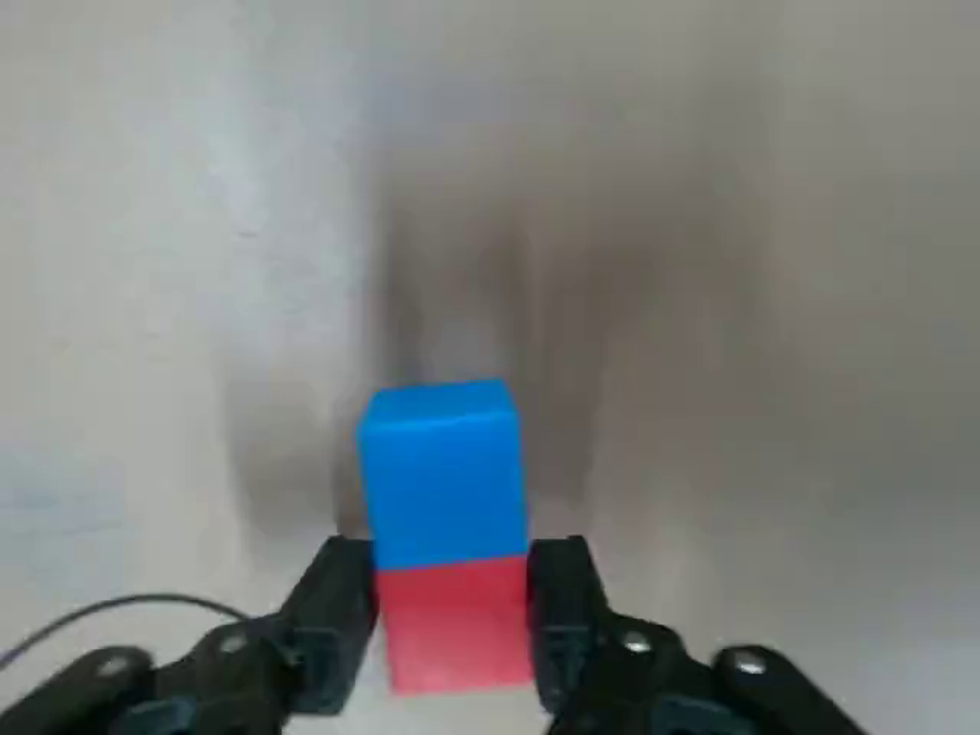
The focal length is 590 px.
Would a 2 cm slot accommodate the blue block at (444,483) widthwise?
1. No
2. Yes
Answer:
1
What's the z-distance of the red block at (457,637) from the camera?
1. 14 cm
2. 7 cm
3. 27 cm
Answer:
1
In this picture, how far from the camera is the blue block at (444,483)?
1. 9 cm
2. 13 cm
3. 5 cm
Answer:
2
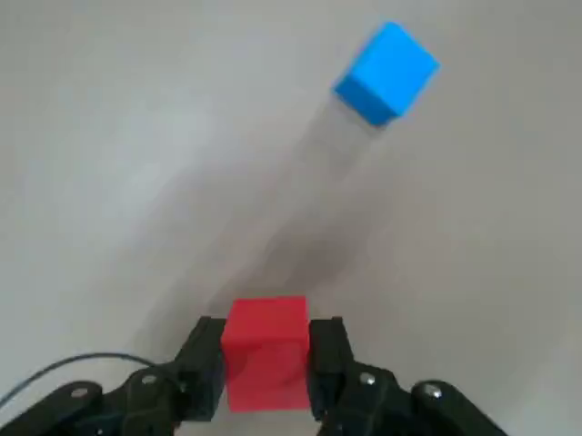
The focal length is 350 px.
Would a 5.7 cm slot accommodate the red magnetic block widthwise?
1. No
2. Yes
Answer:
2
What's the z-distance of the red magnetic block from the camera?
1. 6 cm
2. 53 cm
3. 12 cm
4. 26 cm
Answer:
3
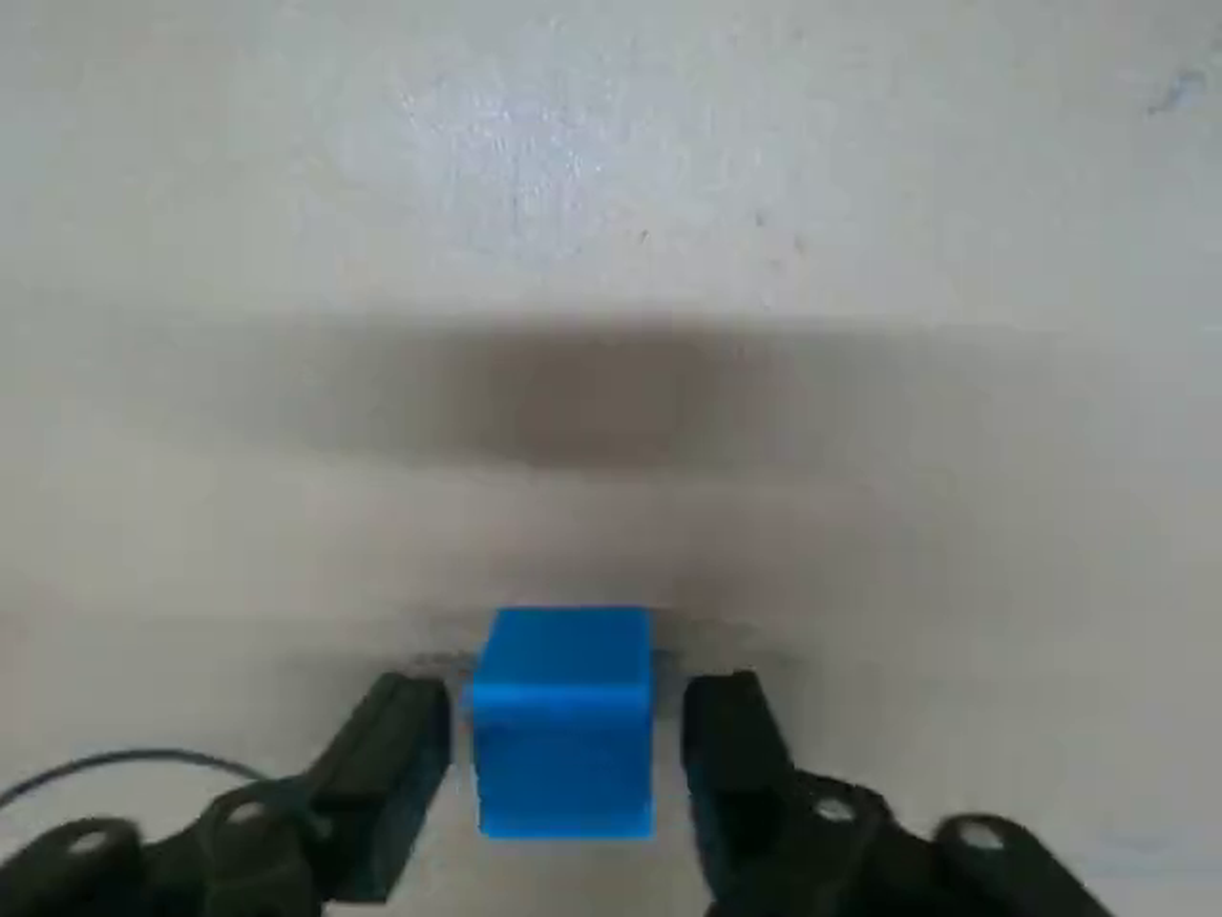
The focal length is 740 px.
Would a 2 cm slot accommodate the blue magnetic block widthwise?
1. Yes
2. No
Answer:
2
What's the z-distance of the blue magnetic block from the camera?
1. 7 cm
2. 14 cm
Answer:
2
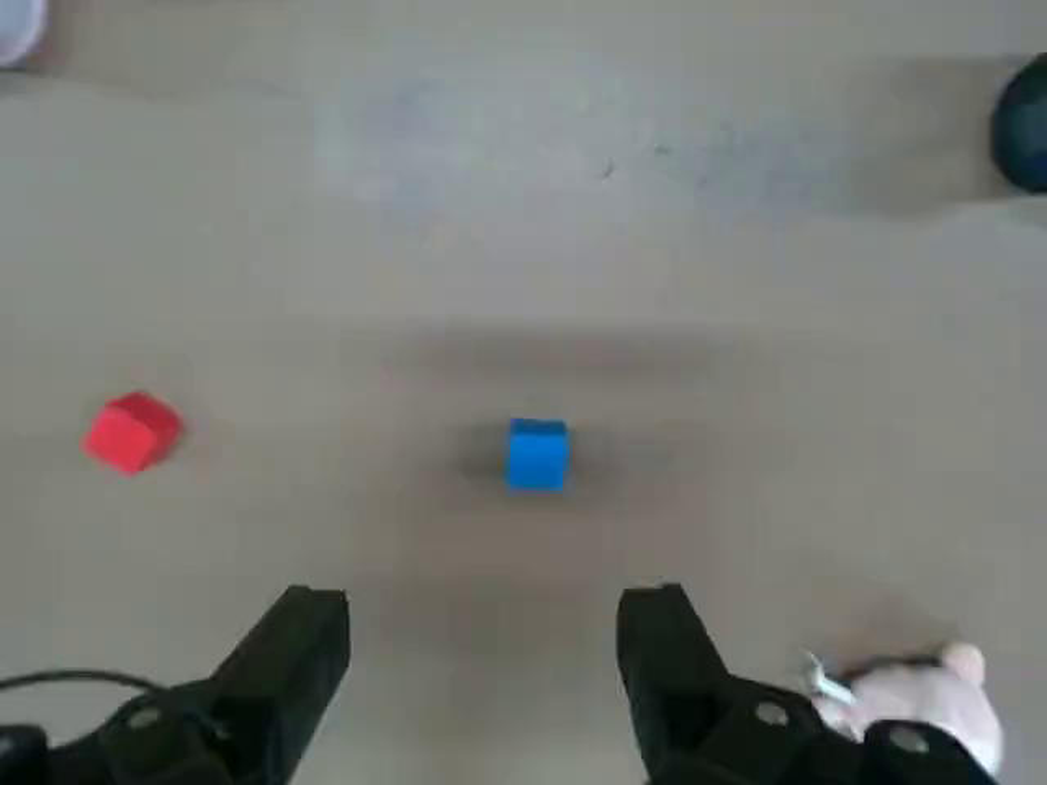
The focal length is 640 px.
What's the z-distance of the red block at (131,430) from the camera?
1. 23 cm
2. 14 cm
3. 8 cm
4. 38 cm
Answer:
4
